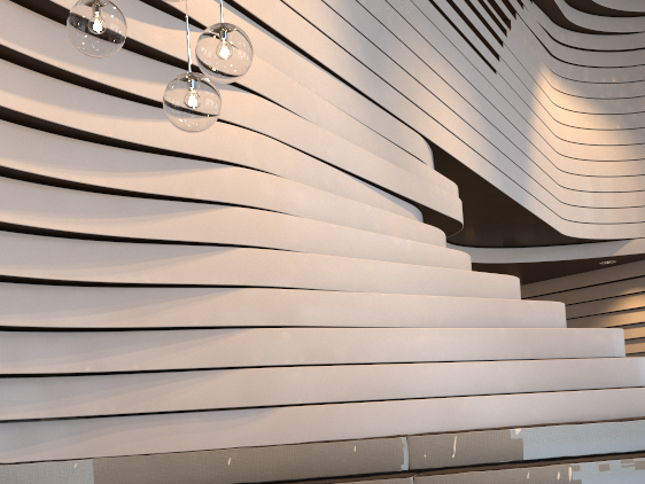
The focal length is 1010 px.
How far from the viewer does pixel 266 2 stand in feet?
16.4

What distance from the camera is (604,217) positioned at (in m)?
11.7

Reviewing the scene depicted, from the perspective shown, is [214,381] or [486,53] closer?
[214,381]

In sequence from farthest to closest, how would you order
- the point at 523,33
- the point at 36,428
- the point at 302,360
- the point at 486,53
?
1. the point at 523,33
2. the point at 486,53
3. the point at 302,360
4. the point at 36,428

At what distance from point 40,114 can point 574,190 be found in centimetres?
865

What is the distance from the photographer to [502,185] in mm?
8878

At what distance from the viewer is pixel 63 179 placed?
395cm

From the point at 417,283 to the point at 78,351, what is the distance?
1946 mm

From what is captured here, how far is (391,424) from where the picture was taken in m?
4.72

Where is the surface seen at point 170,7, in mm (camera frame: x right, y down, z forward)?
(-617, -937, 4286)

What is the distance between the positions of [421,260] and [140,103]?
211cm

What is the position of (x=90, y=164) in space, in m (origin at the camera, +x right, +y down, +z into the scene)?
(-0.91, -0.30, 4.06)

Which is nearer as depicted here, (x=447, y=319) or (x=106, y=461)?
(x=106, y=461)

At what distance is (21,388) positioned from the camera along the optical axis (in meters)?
4.08

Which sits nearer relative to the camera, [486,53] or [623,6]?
[486,53]

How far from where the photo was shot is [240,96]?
469cm

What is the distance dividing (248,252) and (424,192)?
2.31 meters

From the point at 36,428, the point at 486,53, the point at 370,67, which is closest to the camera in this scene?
the point at 36,428

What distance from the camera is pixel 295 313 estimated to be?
184 inches

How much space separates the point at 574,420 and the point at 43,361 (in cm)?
278

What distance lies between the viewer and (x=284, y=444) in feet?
14.7

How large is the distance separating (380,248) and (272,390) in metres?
1.23

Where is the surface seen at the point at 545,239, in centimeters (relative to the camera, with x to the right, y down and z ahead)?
(248, -2, 1143)
